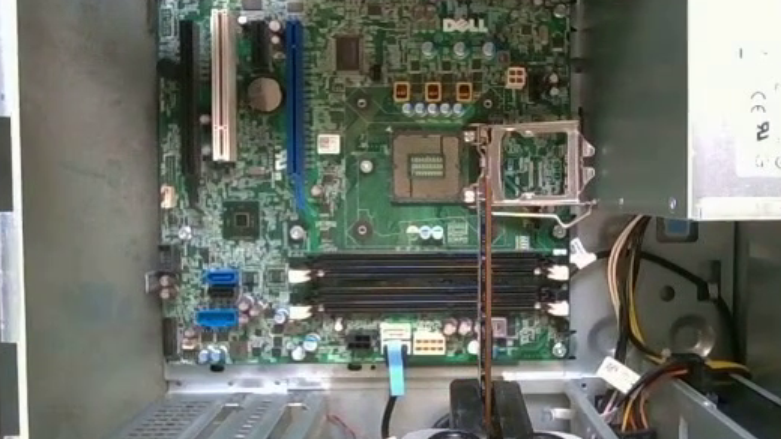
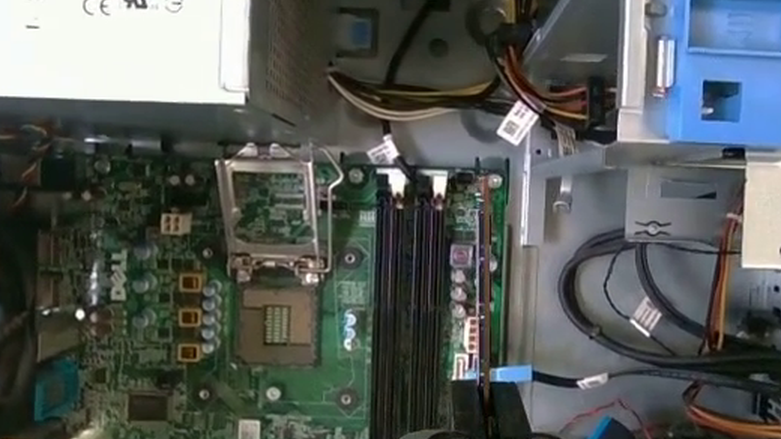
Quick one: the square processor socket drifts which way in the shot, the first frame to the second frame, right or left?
left
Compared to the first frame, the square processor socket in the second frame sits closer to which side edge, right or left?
left
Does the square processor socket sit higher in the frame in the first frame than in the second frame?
yes
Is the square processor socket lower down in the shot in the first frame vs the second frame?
no
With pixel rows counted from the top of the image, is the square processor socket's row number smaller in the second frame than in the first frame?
no
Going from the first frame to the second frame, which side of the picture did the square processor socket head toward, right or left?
left
